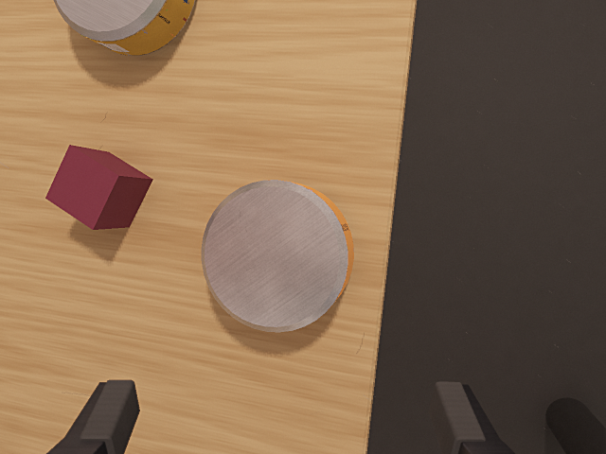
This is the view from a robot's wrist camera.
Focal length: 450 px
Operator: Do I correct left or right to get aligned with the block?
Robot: Left
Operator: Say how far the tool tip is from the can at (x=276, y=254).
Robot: 0.110 metres
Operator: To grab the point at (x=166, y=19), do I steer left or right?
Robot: Left
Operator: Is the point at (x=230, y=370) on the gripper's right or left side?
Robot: Left
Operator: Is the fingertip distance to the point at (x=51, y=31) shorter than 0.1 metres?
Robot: No
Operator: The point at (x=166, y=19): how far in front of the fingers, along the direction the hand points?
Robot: 0.194 metres
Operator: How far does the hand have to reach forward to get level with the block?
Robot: 0.148 metres
